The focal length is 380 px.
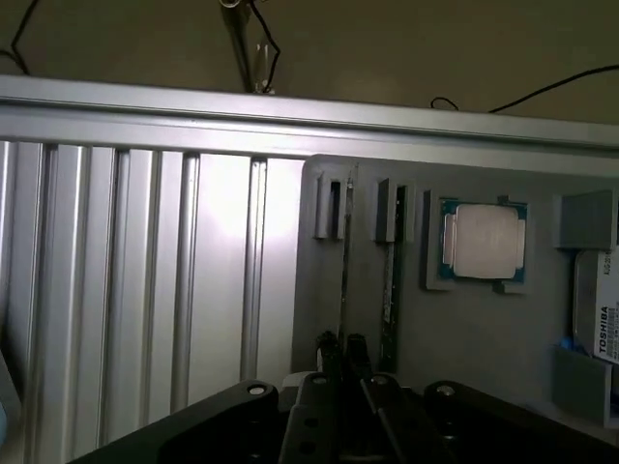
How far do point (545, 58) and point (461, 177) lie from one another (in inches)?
48.62

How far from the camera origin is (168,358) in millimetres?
220

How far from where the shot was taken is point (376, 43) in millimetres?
1105

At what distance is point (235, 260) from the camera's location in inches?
8.82

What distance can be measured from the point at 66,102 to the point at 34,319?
12.5 cm

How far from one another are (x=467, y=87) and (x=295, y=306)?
1.134 meters

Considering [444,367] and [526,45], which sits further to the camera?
[526,45]

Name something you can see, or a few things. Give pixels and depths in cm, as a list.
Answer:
- labelled drive (604,324): 20.3 cm
- CPU chip (485,242): 21.4 cm
- grey holder (465,339): 22.6 cm
- ram (345,261): 21.9 cm

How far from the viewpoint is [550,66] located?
1.155 m

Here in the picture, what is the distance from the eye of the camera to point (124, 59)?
3.412 ft

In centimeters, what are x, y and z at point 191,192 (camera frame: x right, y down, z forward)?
(-7.0, -2.6, 22.5)

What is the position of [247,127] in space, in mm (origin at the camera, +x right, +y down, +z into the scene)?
(-37, -66, 228)

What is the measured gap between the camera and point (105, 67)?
1035 mm

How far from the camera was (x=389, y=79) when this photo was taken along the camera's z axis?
110.5cm

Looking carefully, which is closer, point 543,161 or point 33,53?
point 543,161

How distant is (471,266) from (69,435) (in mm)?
248

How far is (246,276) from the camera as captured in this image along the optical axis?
227 mm

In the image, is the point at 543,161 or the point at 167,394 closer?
the point at 167,394
